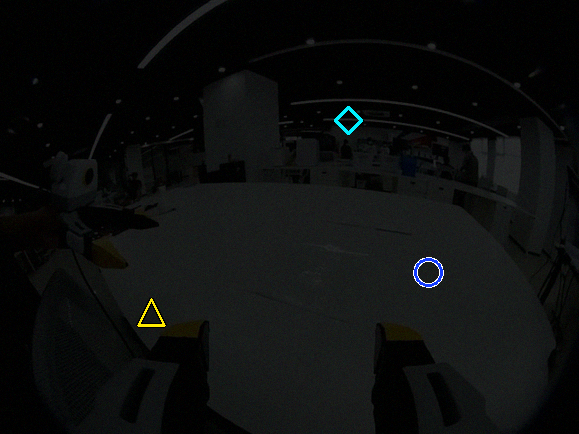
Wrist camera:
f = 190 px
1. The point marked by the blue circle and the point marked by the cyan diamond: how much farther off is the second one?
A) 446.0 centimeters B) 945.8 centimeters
A) 446.0 centimeters
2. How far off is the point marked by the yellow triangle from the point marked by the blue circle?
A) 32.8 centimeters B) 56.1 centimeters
B) 56.1 centimeters
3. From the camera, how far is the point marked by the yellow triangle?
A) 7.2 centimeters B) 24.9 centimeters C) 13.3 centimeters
B) 24.9 centimeters
